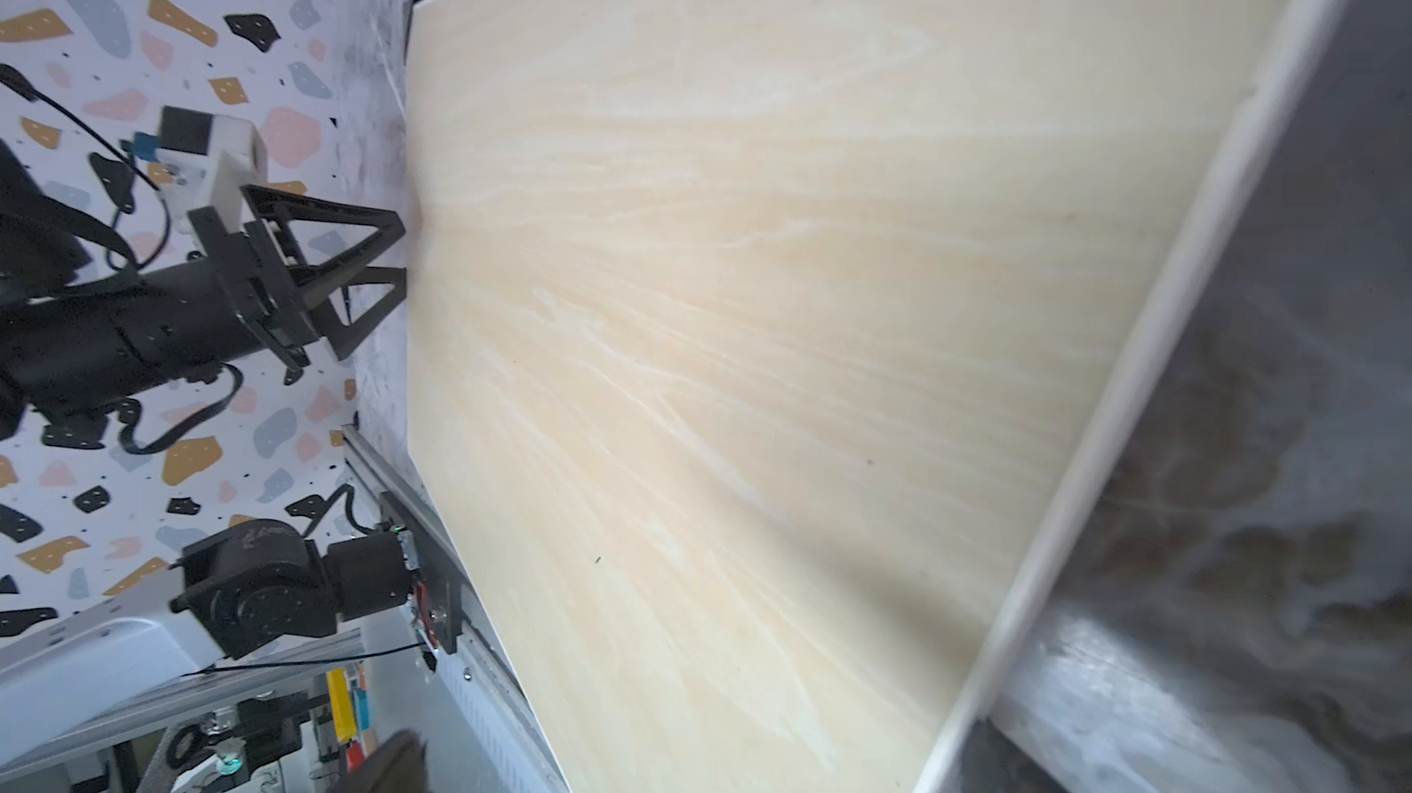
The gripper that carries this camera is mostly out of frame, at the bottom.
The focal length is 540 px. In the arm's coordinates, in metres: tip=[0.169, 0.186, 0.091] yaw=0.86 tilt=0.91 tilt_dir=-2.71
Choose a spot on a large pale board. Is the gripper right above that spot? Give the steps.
Large pale board: at (820, 217)
Spot straight below the gripper: (860, 662)
Offset right in the image ~ -0.015 m
Offset up in the image ~ 0.097 m
Image right, in the arm's axes = (cos(yaw), sin(yaw)) = (cos(0.86), sin(0.86)) = (0.652, 0.758)
Image up, in the arm's axes = (-sin(yaw), cos(yaw)) = (-0.758, 0.652)
Move = offset right * image right + offset up * image up = -0.015 * (0.652, 0.758) + 0.097 * (-0.758, 0.652) = (-0.083, 0.052) m
Target = tip + move = (0.169, 0.186) + (-0.083, 0.052) = (0.086, 0.238) m
Length of the move = sqrt((-0.083)**2 + 0.052**2) = 0.098 m
Lined up (within 0.02 m)? 0.098 >= 0.02, so no
